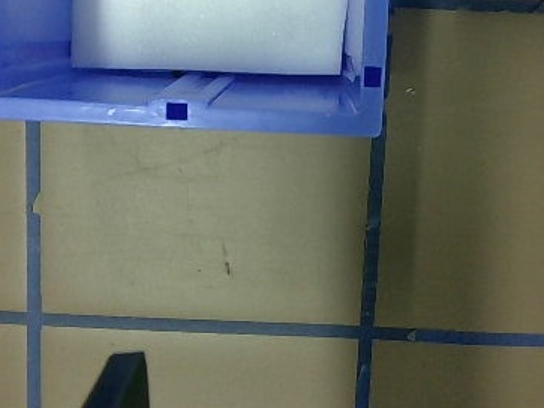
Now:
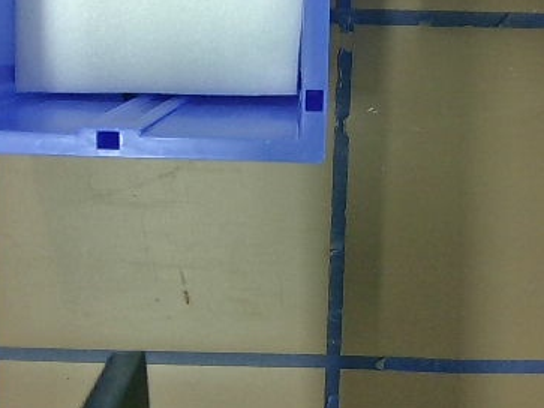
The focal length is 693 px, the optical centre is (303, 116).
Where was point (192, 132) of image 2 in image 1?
[252, 105]
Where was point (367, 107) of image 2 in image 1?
[406, 87]
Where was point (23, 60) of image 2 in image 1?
[79, 37]
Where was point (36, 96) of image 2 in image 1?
[92, 72]
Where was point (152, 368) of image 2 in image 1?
[192, 335]
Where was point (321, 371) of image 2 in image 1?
[354, 341]
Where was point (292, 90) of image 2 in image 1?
[336, 70]
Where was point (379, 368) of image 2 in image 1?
[411, 339]
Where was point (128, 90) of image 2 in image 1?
[178, 68]
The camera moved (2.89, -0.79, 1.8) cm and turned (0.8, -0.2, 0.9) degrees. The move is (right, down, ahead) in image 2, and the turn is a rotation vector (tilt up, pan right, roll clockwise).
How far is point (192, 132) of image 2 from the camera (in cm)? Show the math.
Same point in image 1: (252, 105)
Lens distortion: small
Without the rotation = (252, 105) rotated by (-0.8, 0.2, -0.9) degrees = (254, 115)
Disparity in x = 254 - 192 = 62 px
Pixels from centre = 254 - 303 = -49 px
Depth = (focal length * move right - pixels from centre * move ahead) / disparity = (693 * 2.89 - (-49) * 1.8) / 62 = (2002.77 - (-88.2)) / 62 = 2090.97 / 62 = 33.7 cm
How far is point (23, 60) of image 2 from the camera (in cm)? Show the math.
Same point in image 1: (79, 37)
Lens distortion: small
Without the rotation = (79, 37) rotated by (-0.8, 0.2, -0.9) degrees = (81, 50)
Disparity in x = 81 - 23 = 58 px
Pixels from centre = 81 - 303 = -222 px
Depth = (focal length * move right - pixels from centre * move ahead) / disparity = (693 * 2.89 - (-222) * 1.8) / 58 = (2002.77 - (-399.6)) / 58 = 2402.37 / 58 = 41.4 cm
